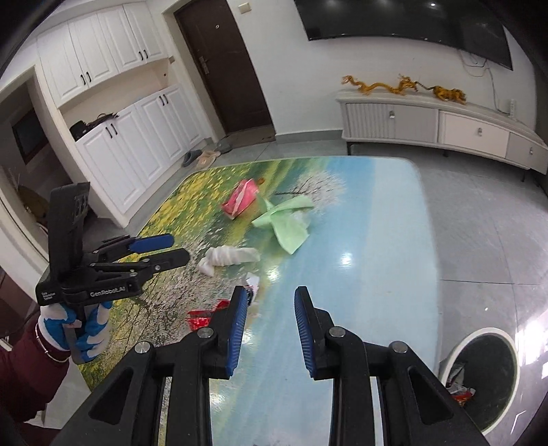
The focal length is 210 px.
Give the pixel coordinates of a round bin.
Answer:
(486, 374)

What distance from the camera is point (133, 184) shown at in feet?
5.384

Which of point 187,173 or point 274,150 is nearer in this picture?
point 274,150

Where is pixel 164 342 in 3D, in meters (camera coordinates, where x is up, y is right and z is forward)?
(-0.135, -0.139, 0.228)

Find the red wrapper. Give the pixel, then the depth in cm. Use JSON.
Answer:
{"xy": [202, 317], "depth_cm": 22.2}

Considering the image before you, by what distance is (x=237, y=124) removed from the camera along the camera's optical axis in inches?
92.94

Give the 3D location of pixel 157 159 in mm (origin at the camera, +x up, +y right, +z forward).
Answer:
(821, -1164, 1841)

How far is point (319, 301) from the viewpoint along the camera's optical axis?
0.213m

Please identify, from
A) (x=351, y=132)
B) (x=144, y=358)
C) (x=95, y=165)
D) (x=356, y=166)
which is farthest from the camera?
(x=95, y=165)

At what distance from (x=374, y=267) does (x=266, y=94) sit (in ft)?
5.515

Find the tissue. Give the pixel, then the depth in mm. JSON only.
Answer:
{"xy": [229, 257], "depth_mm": 274}

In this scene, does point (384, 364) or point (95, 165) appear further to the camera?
point (95, 165)

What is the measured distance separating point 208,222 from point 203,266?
0.382ft

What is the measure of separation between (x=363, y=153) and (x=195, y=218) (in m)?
1.247

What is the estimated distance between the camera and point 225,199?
411 millimetres

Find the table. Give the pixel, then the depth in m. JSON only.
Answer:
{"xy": [376, 240], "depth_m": 0.240}

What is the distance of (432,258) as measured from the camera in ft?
0.642

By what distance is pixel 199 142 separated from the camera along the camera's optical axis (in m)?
2.335

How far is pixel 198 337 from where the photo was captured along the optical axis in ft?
0.239

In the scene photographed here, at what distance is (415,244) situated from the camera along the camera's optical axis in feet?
0.707

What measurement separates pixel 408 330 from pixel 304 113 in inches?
65.20
